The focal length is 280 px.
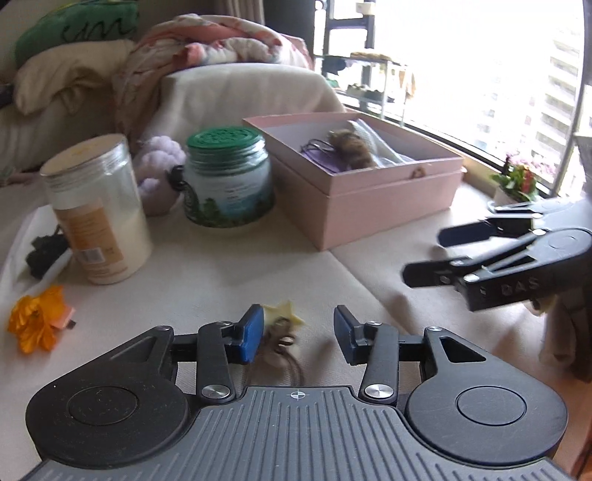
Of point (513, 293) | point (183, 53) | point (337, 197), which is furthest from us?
point (183, 53)

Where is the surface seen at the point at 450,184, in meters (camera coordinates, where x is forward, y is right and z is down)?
(0.275, 0.172, -0.069)

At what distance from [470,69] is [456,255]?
7.403 feet

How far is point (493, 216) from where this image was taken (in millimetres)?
192

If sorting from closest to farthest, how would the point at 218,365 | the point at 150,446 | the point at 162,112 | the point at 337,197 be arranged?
the point at 150,446, the point at 218,365, the point at 337,197, the point at 162,112

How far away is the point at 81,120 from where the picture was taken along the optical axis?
2.011 feet

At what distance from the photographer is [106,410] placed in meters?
0.04

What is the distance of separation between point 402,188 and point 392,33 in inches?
103.48

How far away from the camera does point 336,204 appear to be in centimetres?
20.5

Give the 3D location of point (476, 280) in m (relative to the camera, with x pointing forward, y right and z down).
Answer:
(0.121, 0.092, 0.018)

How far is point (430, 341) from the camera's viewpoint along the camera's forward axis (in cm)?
7.9

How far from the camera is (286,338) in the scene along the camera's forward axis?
157 mm

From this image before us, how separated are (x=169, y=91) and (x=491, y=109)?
2.25 meters

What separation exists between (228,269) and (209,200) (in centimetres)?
5.6

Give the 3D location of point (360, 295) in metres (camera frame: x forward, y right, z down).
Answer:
(0.193, 0.045, 0.035)

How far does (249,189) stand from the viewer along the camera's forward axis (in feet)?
0.70

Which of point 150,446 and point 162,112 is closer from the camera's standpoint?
point 150,446

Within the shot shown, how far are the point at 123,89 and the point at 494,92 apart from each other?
229.9 centimetres

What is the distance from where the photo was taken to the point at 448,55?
5.294ft

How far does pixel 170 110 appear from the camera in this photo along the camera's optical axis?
300 mm

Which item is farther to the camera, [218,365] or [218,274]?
[218,274]

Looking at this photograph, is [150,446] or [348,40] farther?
[348,40]

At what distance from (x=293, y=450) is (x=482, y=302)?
0.415ft
